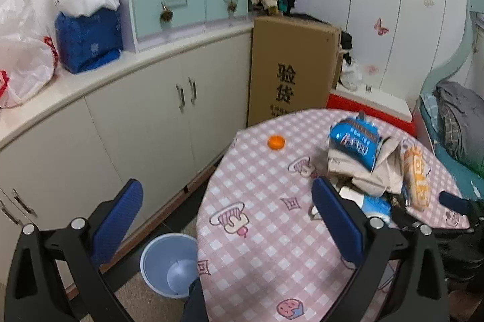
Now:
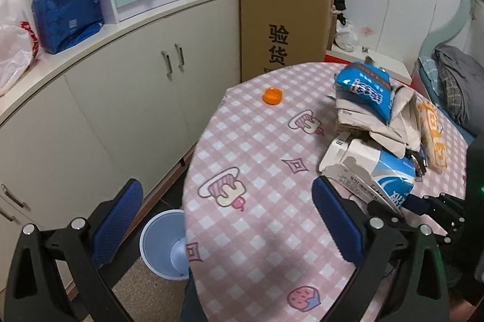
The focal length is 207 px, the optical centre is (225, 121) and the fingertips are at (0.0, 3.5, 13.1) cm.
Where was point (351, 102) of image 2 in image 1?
[341, 152]
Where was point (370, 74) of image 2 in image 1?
[359, 129]
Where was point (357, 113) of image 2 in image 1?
[344, 162]
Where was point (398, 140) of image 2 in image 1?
[379, 184]
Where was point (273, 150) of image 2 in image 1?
[273, 190]
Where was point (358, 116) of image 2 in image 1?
[345, 165]
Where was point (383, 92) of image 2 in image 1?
[369, 145]
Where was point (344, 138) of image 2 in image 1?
[335, 182]
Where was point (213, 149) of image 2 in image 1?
[224, 186]
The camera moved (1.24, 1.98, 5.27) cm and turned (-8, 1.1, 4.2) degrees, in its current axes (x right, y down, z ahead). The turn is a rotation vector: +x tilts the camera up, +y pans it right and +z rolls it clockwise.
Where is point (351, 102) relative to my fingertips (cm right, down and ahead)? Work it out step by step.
Same point in image 1: (341, 152)
Lens distortion: large, but it mostly cancels out here
With the camera's turn undone = (341, 152) rotated by (8, -1.1, -4.2) degrees = (336, 114)
Parallax in x = 336 - 351 = -15 px
Pixels from centre = 336 - 225 = 111 px
Depth = (focal length * move right - pixels from centre * move ahead) / parallax = (207 * 1.24 - 111 * 5.27) / (-15) = (256.68 - 584.97) / (-15) = -328.29 / (-15) = 21.9 cm
Right of the camera: about 15.4 cm
Down from the camera: about -2.3 cm
From the fingertips = (right, down, depth) - fingertips = (15.4, -2.3, 21.9) - (0.0, 3.5, 13.1) = (15.4, -5.8, 8.8) cm
Between the fingers? no
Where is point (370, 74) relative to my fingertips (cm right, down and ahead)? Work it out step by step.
Same point in image 1: (359, 129)
Lens distortion: too large to triangulate
Estimated depth: about 20.1 cm
Right of the camera: about 17.5 cm
Down from the camera: about -5.6 cm
From the fingertips = (right, down, depth) - fingertips = (17.5, -5.6, 20.1) - (0.0, 3.5, 13.1) = (17.5, -9.1, 7.0) cm
Between the fingers? no
